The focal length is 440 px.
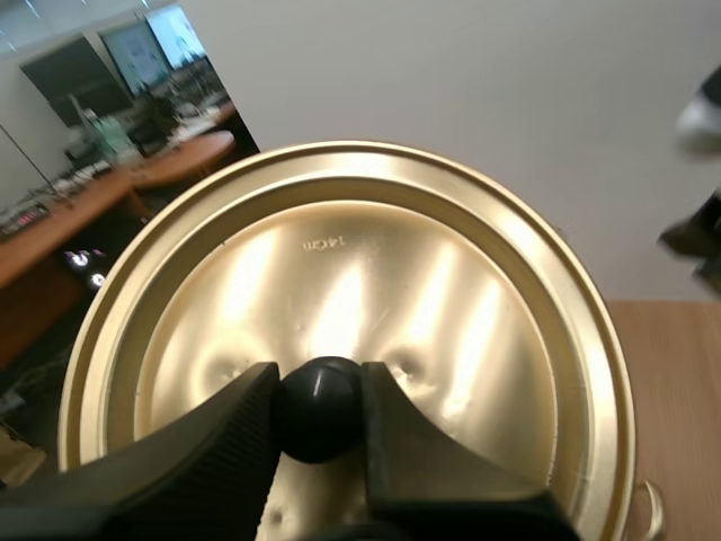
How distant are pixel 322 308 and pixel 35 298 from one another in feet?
8.41

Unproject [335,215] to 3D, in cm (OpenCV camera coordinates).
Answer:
(-1.2, -1.9, 16.0)

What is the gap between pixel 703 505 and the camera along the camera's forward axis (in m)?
0.38

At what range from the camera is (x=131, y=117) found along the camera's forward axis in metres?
2.35

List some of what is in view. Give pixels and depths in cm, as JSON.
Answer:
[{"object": "lid", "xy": [372, 283], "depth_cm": 15.0}]

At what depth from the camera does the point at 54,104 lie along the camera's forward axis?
2370mm

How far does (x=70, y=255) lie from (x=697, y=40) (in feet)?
8.18

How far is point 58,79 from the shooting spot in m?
2.28

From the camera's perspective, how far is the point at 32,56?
2.22 metres

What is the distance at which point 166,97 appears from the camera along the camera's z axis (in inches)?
106.72

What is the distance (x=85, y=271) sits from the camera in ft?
7.22

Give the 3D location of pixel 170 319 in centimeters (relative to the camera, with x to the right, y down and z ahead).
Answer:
(-7.0, 1.8, 15.4)

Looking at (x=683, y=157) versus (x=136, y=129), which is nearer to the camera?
(x=683, y=157)

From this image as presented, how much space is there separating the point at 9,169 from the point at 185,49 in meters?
1.55

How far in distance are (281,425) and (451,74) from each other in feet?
1.45

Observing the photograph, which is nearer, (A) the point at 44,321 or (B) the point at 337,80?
(B) the point at 337,80

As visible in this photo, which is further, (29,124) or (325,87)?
(29,124)

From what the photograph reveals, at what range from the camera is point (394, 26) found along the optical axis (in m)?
0.45
